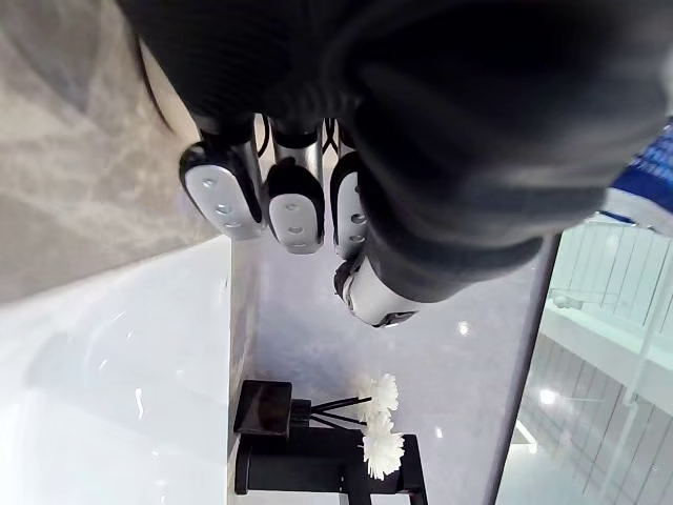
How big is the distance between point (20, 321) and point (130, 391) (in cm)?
8.1

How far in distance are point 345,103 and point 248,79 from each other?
20 millimetres

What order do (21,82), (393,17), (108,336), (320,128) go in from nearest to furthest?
(393,17) → (21,82) → (320,128) → (108,336)

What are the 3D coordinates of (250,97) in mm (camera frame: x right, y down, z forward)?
(-20, -35, 66)

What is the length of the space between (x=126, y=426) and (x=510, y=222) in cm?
18.4

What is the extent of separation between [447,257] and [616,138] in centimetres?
3.2

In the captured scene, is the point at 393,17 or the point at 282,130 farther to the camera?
the point at 282,130

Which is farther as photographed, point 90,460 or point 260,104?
point 90,460

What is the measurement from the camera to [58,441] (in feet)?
0.380

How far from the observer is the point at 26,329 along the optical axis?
84 millimetres

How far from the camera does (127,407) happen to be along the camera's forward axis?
0.483 feet

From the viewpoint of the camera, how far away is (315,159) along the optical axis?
103 millimetres

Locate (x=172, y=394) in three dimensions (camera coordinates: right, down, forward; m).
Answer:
(-0.099, 0.075, 0.180)

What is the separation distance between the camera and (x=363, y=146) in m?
0.060

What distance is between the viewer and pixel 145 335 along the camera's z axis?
5.71 inches

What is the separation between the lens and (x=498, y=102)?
4.1 cm

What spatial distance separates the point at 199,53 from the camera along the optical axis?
5.7 centimetres

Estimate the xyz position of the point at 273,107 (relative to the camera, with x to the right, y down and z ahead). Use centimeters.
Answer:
(-1.6, -3.4, 6.8)

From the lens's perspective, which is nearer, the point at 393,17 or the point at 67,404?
the point at 393,17

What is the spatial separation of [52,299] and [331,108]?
0.313 feet

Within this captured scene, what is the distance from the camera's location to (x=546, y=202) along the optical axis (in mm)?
52

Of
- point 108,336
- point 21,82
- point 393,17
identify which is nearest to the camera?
point 393,17
